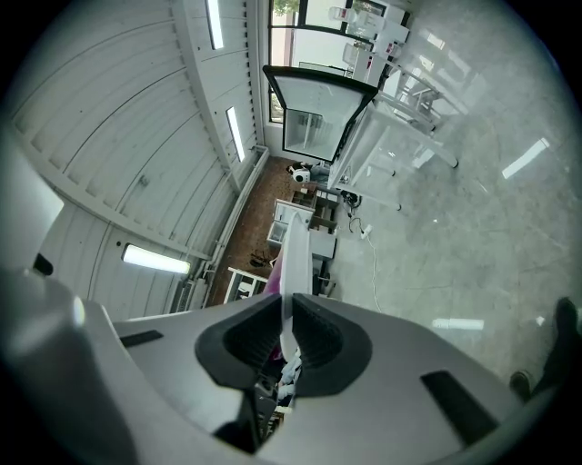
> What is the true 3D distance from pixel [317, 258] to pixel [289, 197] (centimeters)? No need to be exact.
193cm.
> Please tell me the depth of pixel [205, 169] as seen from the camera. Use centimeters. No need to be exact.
230cm.
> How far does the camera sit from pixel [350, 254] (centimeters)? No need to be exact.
211cm.
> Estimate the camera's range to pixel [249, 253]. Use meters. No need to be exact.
3.34m.
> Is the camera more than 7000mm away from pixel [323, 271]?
No.
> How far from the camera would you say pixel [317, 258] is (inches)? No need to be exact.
123in.
